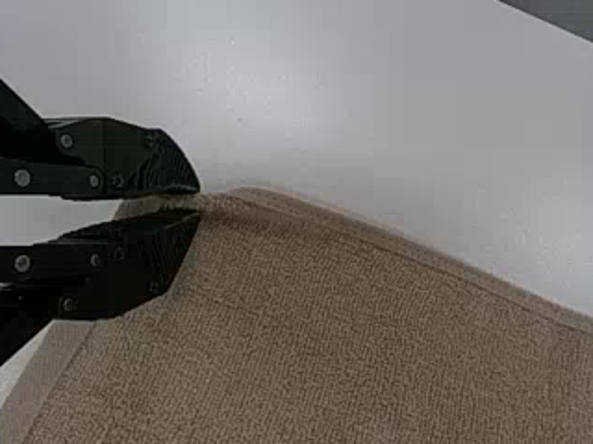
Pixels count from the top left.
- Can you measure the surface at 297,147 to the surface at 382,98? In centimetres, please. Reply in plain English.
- Straight line: 6.5 centimetres.
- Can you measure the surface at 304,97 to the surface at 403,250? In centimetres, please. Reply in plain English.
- Straight line: 11.2 centimetres.
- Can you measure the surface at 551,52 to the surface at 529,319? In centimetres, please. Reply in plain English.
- Straight line: 18.9 centimetres.
